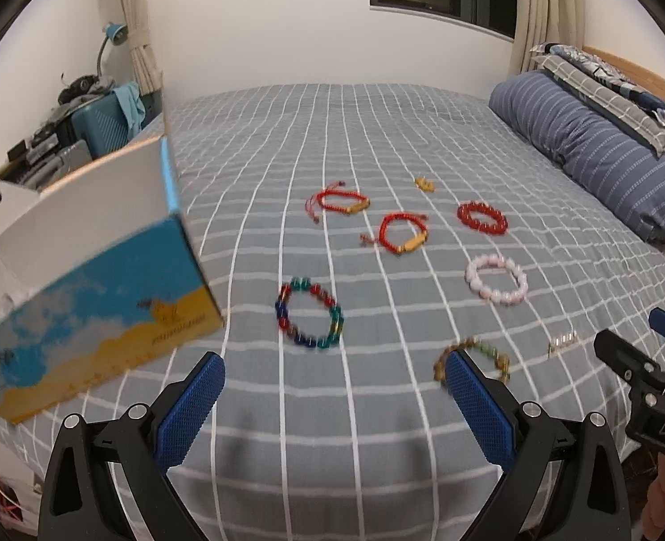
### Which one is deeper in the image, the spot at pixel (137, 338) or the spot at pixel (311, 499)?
The spot at pixel (137, 338).

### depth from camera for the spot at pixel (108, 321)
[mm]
About 145 mm.

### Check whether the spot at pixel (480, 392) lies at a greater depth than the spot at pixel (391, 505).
No.

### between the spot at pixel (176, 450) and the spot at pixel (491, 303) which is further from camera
The spot at pixel (491, 303).

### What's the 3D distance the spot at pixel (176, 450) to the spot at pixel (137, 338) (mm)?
About 153 mm.

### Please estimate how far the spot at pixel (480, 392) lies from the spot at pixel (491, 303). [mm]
About 186 mm.

